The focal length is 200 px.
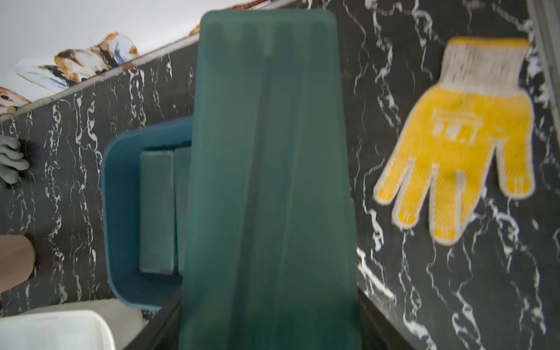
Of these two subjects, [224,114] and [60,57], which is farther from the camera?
[60,57]

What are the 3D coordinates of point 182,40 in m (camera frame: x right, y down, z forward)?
(-0.169, -0.241, 0.372)

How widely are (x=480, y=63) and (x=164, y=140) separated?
445 millimetres

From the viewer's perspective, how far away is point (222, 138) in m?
0.084

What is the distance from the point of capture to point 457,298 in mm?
248

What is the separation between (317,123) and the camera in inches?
3.30

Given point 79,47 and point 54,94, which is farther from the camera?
point 54,94

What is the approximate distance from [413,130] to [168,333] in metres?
0.310

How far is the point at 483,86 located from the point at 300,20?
281 millimetres

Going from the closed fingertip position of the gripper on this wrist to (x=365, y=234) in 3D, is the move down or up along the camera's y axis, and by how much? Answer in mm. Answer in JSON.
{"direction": "down", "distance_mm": 26}

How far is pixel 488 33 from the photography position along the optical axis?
24.2 cm

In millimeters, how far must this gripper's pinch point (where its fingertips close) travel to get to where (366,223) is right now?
226

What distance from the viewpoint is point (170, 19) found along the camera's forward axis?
14.30 inches

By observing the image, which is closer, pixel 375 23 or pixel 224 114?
pixel 224 114

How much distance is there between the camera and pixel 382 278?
0.271 m

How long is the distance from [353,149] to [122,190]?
1.198 feet

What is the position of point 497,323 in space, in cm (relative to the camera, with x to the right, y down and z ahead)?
(27.3, 16.4, 23.7)

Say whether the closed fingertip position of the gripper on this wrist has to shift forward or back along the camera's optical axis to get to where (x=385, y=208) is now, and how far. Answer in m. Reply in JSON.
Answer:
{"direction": "forward", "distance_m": 0.176}

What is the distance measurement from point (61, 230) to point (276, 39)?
0.627 meters

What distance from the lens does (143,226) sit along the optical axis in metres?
0.335

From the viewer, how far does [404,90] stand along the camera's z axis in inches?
10.50

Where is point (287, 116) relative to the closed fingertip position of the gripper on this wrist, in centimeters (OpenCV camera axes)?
(0.6, -7.5, -1.0)

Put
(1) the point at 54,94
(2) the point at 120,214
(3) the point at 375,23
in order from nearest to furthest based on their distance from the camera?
(3) the point at 375,23, (2) the point at 120,214, (1) the point at 54,94

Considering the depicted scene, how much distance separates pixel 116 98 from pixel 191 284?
1.606 ft

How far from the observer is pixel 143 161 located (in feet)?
1.117

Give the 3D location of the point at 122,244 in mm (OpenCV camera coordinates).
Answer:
(-235, 100, 310)

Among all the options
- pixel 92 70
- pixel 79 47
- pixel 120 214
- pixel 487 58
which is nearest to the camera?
pixel 487 58
